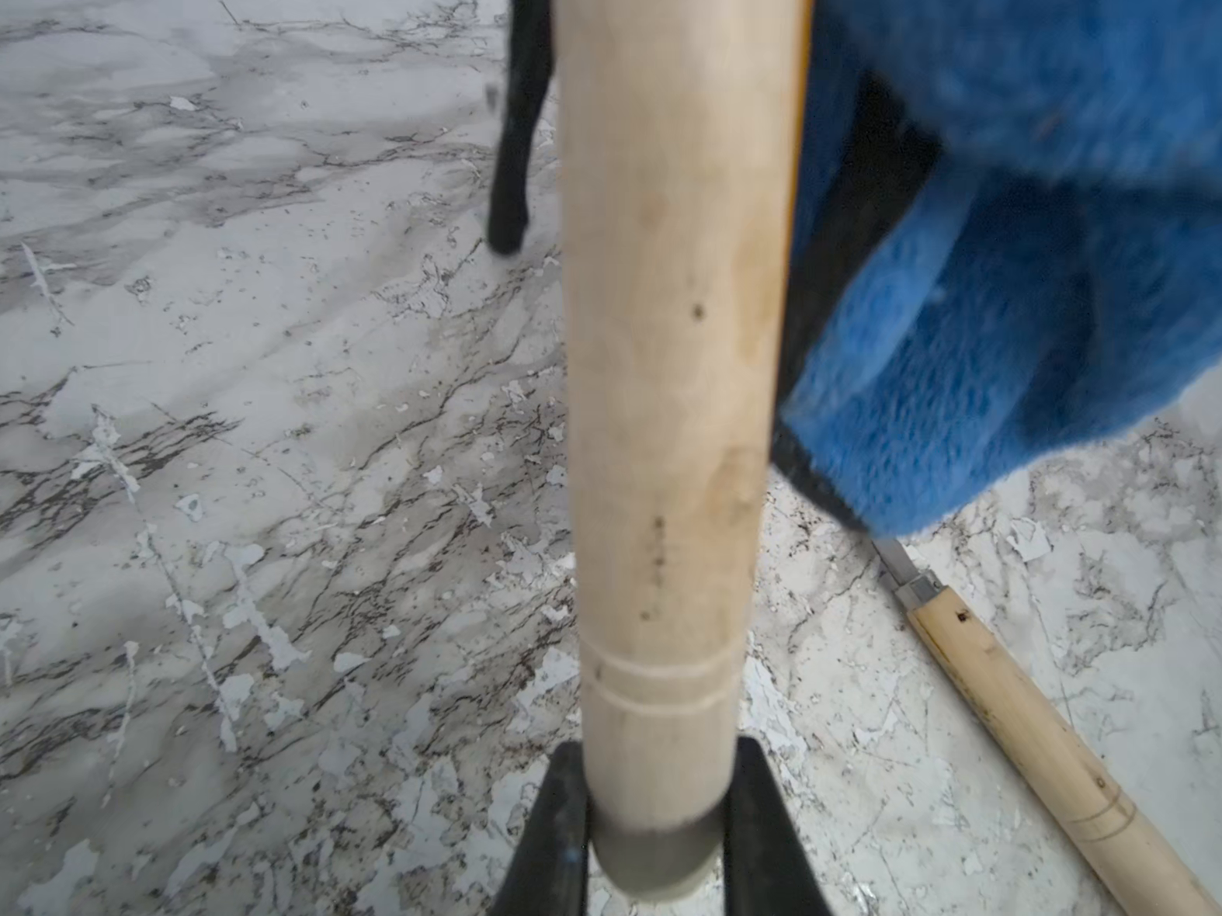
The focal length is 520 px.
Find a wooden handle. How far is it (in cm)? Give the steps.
Position in the image: (1124, 848)
Opposite edges: (1037, 795), (1091, 750)
Size in the image = √((1091 - 1037)² + (795 - 750)²) = 70 px
Real size ≈ 2.3 cm
Distance = focal length · real size / size in the image = 520 · 2.3 / 70 = 17.1 cm
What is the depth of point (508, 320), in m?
0.240
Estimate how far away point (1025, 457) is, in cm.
9.3
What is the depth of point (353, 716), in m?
0.155
